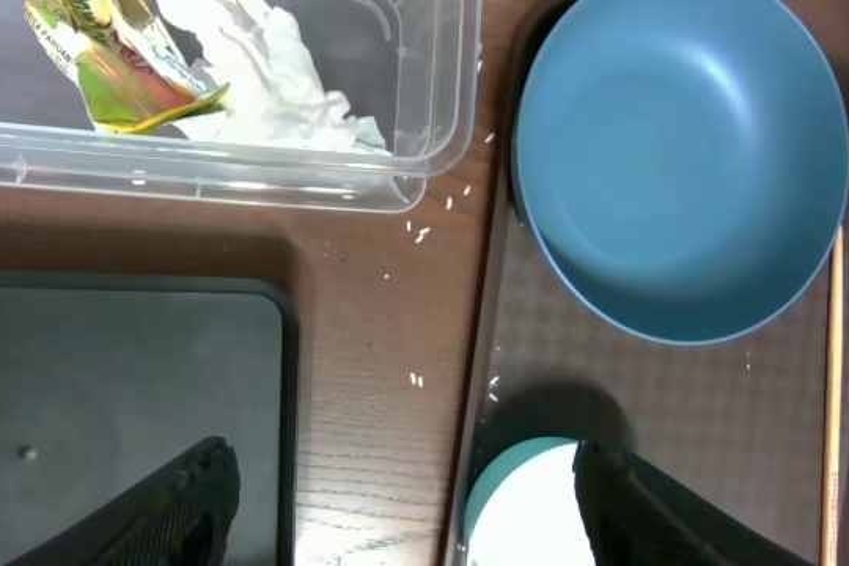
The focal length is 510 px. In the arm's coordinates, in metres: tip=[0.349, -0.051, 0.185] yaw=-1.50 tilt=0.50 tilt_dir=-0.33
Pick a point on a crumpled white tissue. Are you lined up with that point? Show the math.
Crumpled white tissue: pixel (282, 85)
Spot straight below the gripper: (328, 344)
Gap right in the image ~ -0.026 m
Gap up in the image ~ 0.119 m
Image right, in the arm's axes = (cos(yaw), sin(yaw)) = (cos(-1.50), sin(-1.50)) = (0.071, -0.997)
Image up, in the arm's axes = (-sin(yaw), cos(yaw)) = (0.997, 0.071)
Move = gap right * image right + gap up * image up = -0.026 * (0.071, -0.997) + 0.119 * (0.997, 0.071) = (0.117, 0.034) m
Goal = tip + move = (0.349, -0.051) + (0.117, 0.034) = (0.466, -0.017) m
Distance to move = sqrt(0.117**2 + 0.034**2) = 0.122 m
Lined up (within 0.02 m)? 0.122 >= 0.02, so no
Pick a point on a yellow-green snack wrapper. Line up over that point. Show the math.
Yellow-green snack wrapper: pixel (124, 71)
Spot straight below the gripper: (328, 344)
Gap right in the image ~ -0.090 m
Gap up in the image ~ 0.122 m
Image right, in the arm's axes = (cos(yaw), sin(yaw)) = (cos(-1.50), sin(-1.50)) = (0.071, -0.997)
Image up, in the arm's axes = (-sin(yaw), cos(yaw)) = (0.997, 0.071)
Move = gap right * image right + gap up * image up = -0.090 * (0.071, -0.997) + 0.122 * (0.997, 0.071) = (0.115, 0.098) m
Goal = tip + move = (0.349, -0.051) + (0.115, 0.098) = (0.464, 0.047) m
Distance to move = sqrt(0.115**2 + 0.098**2) = 0.151 m
Lined up to begin with (within 0.02 m)? 0.151 >= 0.02, so no
